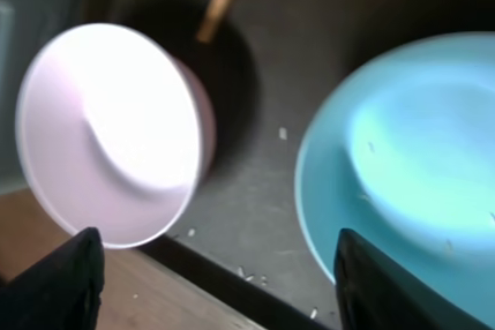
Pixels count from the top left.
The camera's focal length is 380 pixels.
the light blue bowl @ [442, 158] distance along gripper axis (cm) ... 8.3
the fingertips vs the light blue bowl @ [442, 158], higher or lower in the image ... lower
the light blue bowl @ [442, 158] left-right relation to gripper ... right
